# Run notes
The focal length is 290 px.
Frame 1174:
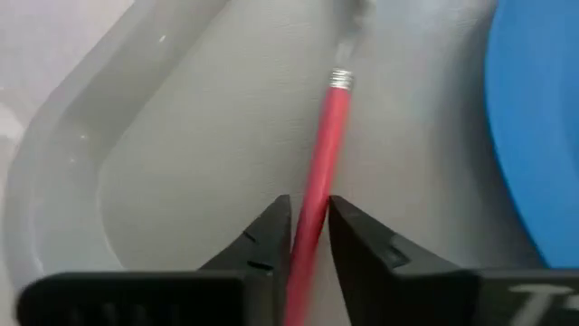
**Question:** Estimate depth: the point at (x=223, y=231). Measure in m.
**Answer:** 0.114

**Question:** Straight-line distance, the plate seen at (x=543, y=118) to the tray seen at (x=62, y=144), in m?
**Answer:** 0.183

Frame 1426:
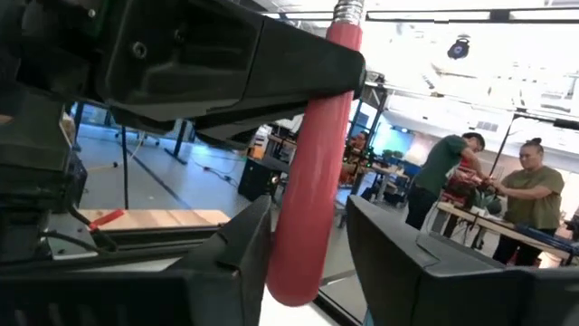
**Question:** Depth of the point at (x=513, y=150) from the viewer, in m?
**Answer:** 4.362

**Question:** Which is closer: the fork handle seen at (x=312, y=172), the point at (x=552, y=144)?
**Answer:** fork handle seen at (x=312, y=172)

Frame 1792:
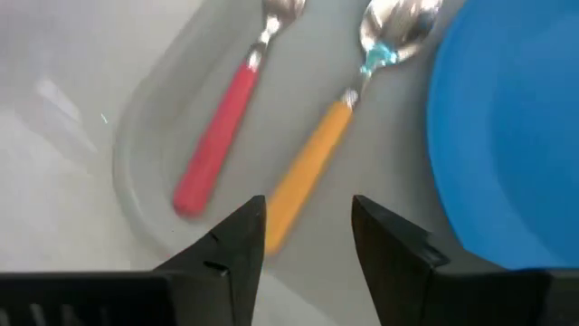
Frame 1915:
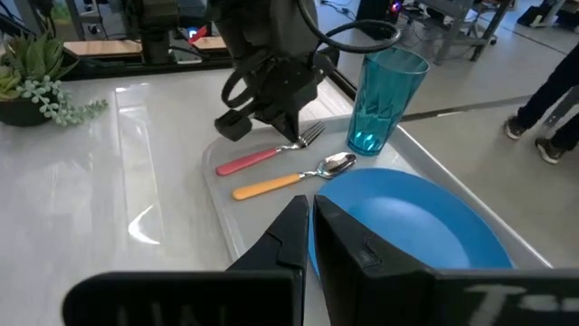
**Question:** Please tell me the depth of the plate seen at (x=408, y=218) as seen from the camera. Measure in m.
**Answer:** 0.396

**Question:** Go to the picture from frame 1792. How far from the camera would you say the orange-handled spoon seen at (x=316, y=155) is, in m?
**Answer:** 0.162

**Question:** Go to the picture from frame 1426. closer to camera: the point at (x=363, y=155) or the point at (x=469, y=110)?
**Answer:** point at (x=363, y=155)

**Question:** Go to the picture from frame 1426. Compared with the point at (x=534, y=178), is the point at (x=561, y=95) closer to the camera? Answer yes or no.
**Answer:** No

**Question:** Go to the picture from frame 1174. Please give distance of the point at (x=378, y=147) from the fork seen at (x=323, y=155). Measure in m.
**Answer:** 0.029

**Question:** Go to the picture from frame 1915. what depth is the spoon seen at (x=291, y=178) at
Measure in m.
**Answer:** 0.416

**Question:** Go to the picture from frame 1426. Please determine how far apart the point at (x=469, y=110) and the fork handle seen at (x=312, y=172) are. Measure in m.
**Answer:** 5.337

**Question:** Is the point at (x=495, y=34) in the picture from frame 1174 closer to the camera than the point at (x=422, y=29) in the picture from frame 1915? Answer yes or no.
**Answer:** Yes

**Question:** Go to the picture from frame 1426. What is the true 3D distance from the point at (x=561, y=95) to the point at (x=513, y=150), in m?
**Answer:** 0.912

